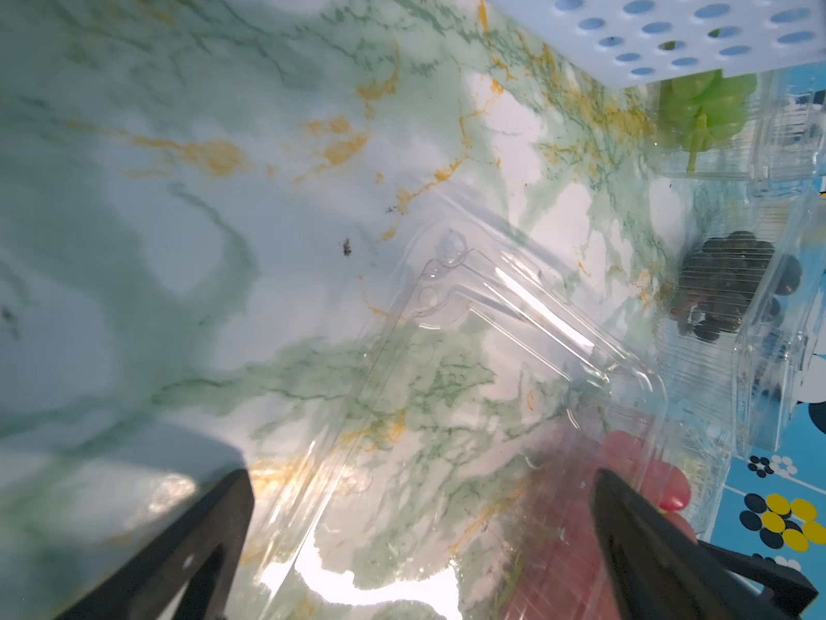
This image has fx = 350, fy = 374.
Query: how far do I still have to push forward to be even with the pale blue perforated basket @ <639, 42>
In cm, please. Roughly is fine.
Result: 9 cm.
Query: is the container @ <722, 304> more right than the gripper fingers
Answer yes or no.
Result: Yes.
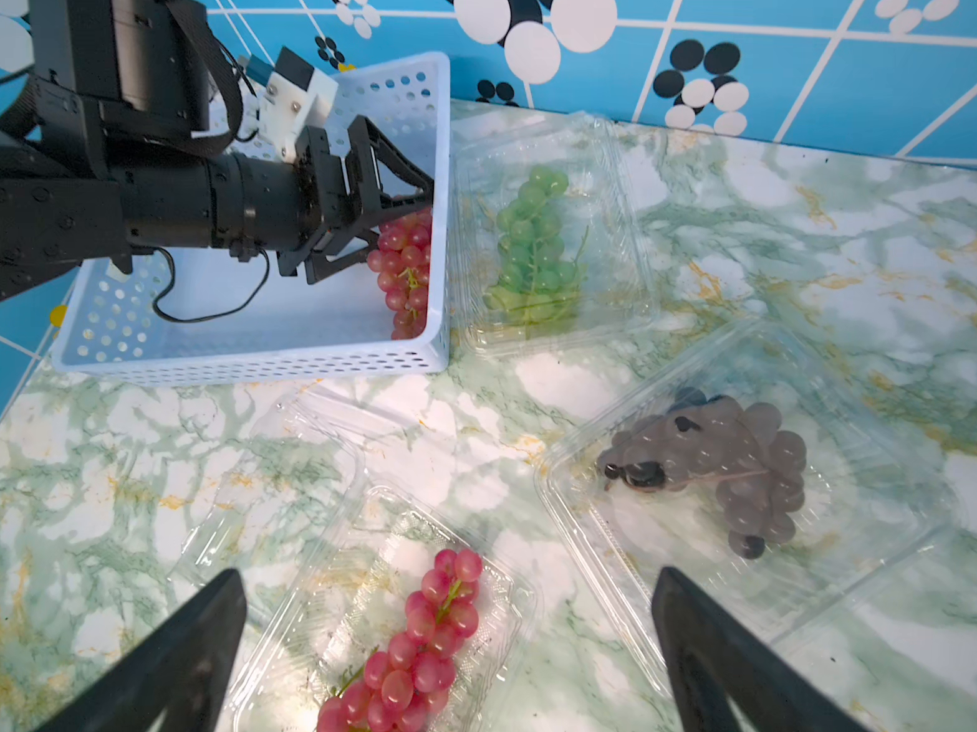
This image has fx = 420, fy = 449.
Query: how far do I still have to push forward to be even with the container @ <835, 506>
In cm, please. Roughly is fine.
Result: 13 cm.
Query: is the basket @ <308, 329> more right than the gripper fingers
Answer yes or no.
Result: No.
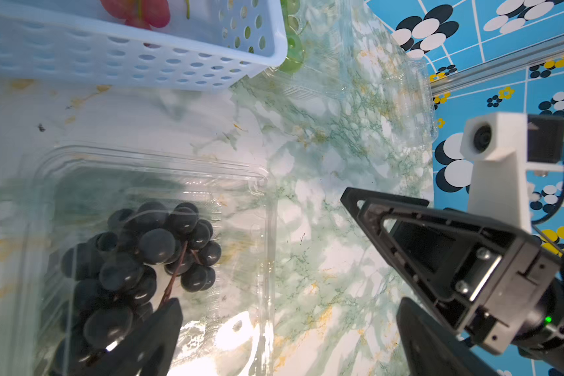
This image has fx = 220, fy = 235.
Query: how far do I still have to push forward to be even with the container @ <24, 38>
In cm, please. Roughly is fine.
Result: 5 cm.
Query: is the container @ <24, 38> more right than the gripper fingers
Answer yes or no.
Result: No.
